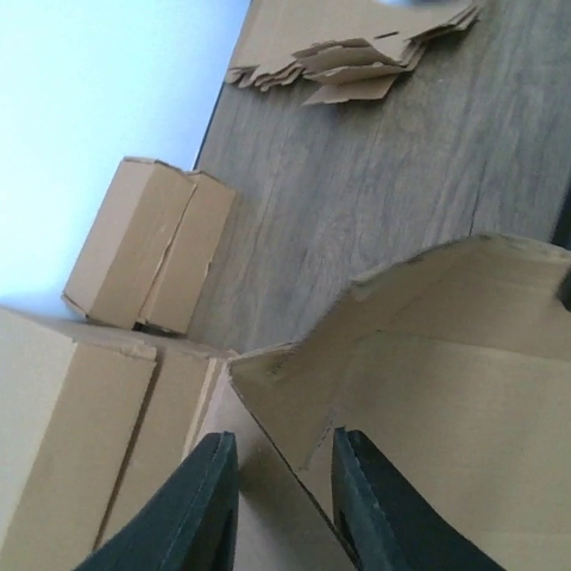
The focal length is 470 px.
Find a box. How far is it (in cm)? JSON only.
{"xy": [142, 267], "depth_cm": 50.0}
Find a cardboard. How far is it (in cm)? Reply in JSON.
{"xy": [14, 469], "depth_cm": 29.1}
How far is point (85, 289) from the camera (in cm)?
50.1
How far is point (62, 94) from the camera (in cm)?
54.2
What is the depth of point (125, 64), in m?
0.59
